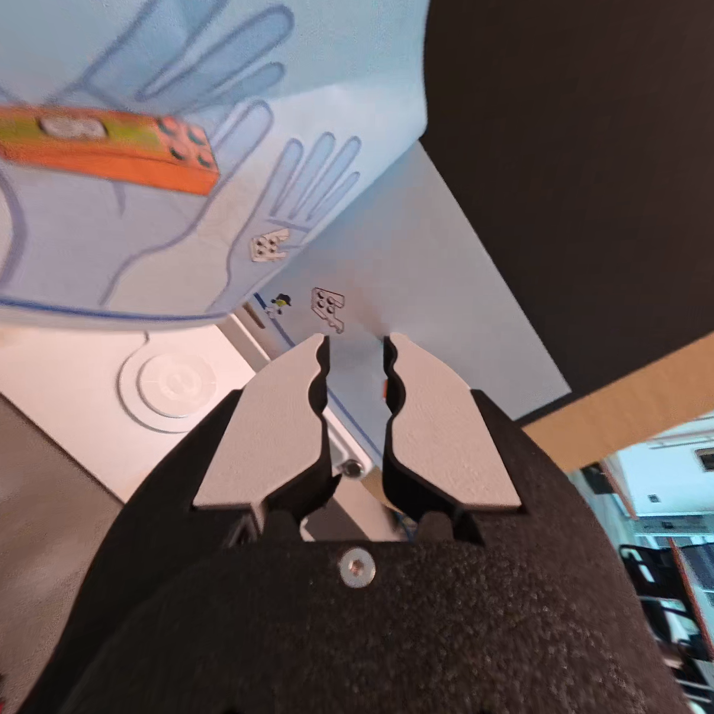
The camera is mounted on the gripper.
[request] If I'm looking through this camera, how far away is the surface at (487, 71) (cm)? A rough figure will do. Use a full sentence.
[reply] The range from the camera to the surface at (487, 71) is 11 centimeters.
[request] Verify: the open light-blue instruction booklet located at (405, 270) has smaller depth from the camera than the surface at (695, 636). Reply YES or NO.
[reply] YES
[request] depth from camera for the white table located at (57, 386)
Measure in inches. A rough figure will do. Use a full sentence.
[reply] From the lens, the white table located at (57, 386) is about 8 inches away.
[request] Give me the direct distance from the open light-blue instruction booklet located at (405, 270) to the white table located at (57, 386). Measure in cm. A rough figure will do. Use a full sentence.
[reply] The segment joining the open light-blue instruction booklet located at (405, 270) and the white table located at (57, 386) has a length of 25 centimeters.
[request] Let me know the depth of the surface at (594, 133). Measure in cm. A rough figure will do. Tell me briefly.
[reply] The depth of the surface at (594, 133) is 12 centimeters.
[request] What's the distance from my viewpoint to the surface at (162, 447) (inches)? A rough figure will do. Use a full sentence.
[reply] Looking through the camera, the surface at (162, 447) is about 10 inches away.
